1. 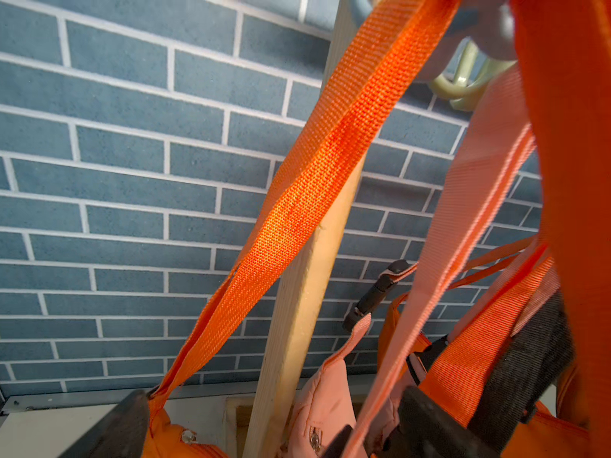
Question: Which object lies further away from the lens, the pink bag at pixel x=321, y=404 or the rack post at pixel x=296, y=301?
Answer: pink bag

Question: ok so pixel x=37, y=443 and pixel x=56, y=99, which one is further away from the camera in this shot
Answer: pixel x=37, y=443

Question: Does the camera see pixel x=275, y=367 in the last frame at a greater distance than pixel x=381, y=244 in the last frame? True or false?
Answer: false

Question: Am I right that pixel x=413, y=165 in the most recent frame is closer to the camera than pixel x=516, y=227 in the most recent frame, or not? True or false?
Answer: true

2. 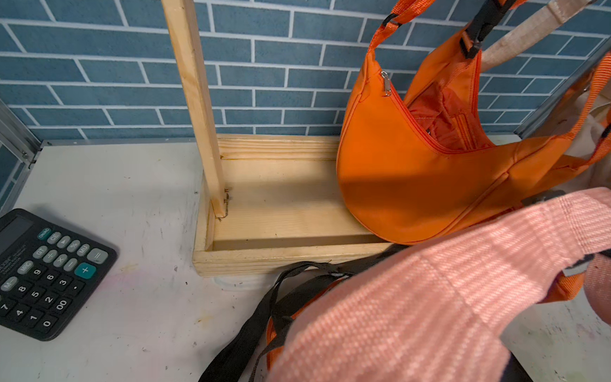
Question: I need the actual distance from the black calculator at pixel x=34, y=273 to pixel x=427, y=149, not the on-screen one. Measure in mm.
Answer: 520

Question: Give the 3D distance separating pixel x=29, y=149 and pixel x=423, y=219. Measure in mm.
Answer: 685

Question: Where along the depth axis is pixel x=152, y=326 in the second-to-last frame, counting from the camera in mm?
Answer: 361

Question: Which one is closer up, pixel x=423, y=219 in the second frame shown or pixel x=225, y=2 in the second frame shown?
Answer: pixel x=423, y=219 in the second frame shown

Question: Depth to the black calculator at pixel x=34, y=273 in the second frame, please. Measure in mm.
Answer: 283

